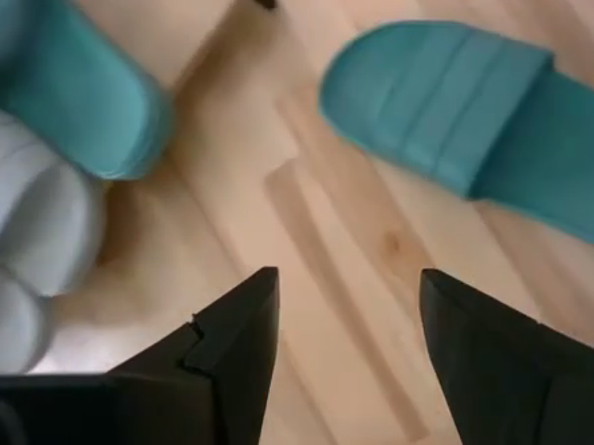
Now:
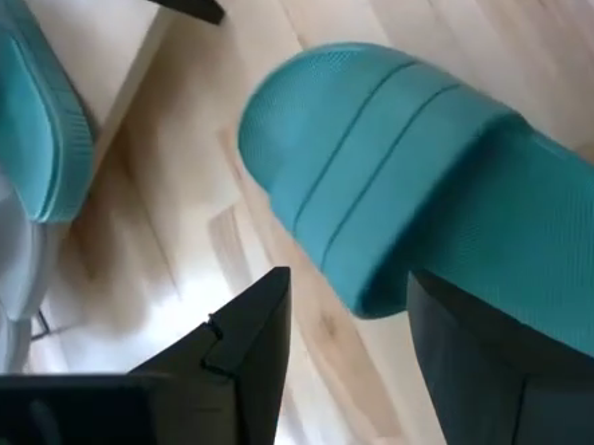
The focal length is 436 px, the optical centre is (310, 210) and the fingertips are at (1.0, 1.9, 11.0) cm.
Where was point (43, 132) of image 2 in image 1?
[124, 91]
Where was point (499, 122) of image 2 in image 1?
[548, 62]
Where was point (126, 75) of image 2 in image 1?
[200, 46]
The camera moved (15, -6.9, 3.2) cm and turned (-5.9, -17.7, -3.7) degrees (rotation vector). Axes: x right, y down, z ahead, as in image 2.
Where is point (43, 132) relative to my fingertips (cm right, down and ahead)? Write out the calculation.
Same point in image 1: (124, 91)
Lens distortion: small
Corrected for the turn = (124, 91) rotated by (5.9, 17.7, 3.7) degrees = (274, 45)
Shift in x = 274 - 43 = 231 px
Pixels from centre = 274 - 310 = -36 px
Depth = (focal length · move right - pixels from centre · move ahead) / shift = (436 · 15 - (-36) · 3.2) / 231 = (6540 - (-115.2)) / 231 = 6655.2 / 231 = 28.8 cm
Right of the camera ≈ -17.9 cm
Down from the camera ≈ -5.2 cm
From the fingertips = (right, down, depth) - fingertips = (-17.9, -5.2, 28.8) - (1.0, 1.9, 11.0) = (-18.9, -7.1, 17.8) cm
Between the fingers? no
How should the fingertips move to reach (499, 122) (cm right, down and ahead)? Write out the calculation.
Same point in image 1: (548, 62)
Lens distortion: small
Corrected for the turn = (548, 62) rotated by (5.9, 17.7, 3.7) degrees = (802, -15)
Shift in x = 802 - 499 = 303 px
Pixels from centre = 802 - 310 = 492 px
Depth = (focal length · move right - pixels from centre · move ahead) / shift = (436 · 15 - 492 · 3.2) / 303 = (6540 - 1574.4) / 303 = 4965.6 / 303 = 16.4 cm
Right of the camera = (x - centre x) · depth / focal length = (499 - 310) · 16.4 / 436 = 7.1 cm
Down from the camera = (y - centre y) · depth / focal length = (122 - 210) · 16.4 / 436 = -3.3 cm
From the fingertips = (right, down, depth) - fingertips = (7.1, -3.3, 16.4) - (1.0, 1.9, 11.0) = (6.1, -5.2, 5.4) cm
Between the fingers? no
